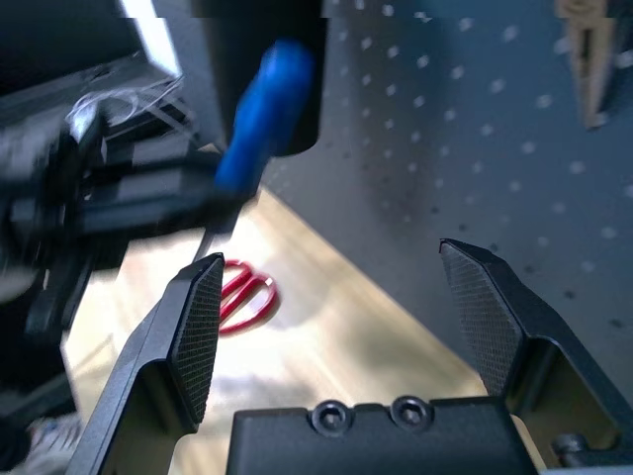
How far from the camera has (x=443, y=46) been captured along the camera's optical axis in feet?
0.630

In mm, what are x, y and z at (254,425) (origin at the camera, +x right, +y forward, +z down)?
(-9, 63, 31)

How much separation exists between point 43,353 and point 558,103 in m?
0.984

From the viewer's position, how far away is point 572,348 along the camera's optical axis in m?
0.076

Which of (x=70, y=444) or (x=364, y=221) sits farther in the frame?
(x=70, y=444)

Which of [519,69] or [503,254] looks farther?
[503,254]

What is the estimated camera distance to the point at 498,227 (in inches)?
8.78

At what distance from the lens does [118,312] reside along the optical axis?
15.40 inches

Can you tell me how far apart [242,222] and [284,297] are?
0.119 metres

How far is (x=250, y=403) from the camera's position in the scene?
0.326 meters

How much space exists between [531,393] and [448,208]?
0.176 metres

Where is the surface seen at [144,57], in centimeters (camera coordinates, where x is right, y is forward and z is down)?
(-46.8, 108.6, -50.6)

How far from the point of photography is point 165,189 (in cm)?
17.3

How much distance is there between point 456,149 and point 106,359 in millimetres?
344

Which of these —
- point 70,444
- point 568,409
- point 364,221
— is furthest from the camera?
point 70,444

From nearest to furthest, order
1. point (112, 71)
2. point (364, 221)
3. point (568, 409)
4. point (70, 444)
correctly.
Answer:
point (568, 409)
point (364, 221)
point (70, 444)
point (112, 71)

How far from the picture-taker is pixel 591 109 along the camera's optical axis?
0.151m

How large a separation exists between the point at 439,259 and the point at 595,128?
0.143 m

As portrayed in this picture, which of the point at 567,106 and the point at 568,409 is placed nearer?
the point at 568,409

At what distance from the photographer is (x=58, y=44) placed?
3.253 feet

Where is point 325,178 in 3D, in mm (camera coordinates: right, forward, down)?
(14, 361, -54)

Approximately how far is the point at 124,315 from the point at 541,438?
38.9 centimetres

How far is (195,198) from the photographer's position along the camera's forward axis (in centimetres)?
16.9
